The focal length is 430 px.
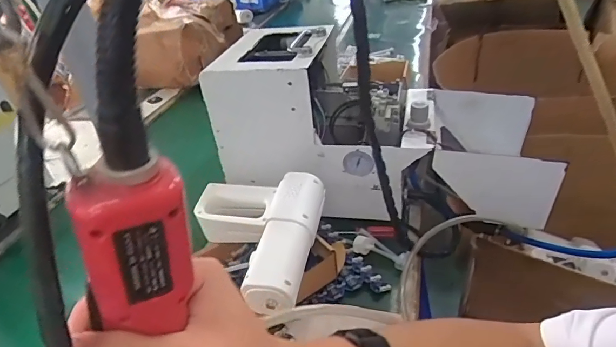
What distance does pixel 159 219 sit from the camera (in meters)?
0.16

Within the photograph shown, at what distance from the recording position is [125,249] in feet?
0.52

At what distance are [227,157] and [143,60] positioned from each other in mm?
791

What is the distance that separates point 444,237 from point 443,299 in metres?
1.09

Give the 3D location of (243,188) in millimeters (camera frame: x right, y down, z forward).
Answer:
(-98, 23, 651)

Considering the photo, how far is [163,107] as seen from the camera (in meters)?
1.34

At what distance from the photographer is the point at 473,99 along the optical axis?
0.80 metres

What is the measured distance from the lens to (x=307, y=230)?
558 millimetres

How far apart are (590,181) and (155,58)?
1282 mm

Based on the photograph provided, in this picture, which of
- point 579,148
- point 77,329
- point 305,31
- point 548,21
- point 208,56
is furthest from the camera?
point 548,21

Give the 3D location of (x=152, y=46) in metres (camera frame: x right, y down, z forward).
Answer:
(-0.479, -0.391, 1.317)

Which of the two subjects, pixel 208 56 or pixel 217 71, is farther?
pixel 208 56

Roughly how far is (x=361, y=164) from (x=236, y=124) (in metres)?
0.21

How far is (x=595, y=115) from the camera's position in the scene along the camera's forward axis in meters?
1.13

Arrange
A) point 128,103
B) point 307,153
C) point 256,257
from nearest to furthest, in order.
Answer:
point 128,103 → point 256,257 → point 307,153

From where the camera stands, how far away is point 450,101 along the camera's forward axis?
803mm

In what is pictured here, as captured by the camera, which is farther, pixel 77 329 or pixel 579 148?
pixel 579 148

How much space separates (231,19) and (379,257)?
120.3cm

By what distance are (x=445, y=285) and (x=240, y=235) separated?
1.16 meters

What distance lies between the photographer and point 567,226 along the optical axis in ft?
3.76

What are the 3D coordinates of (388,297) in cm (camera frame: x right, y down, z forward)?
(11.3, 17.2, 59.5)

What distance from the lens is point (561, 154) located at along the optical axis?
1058mm
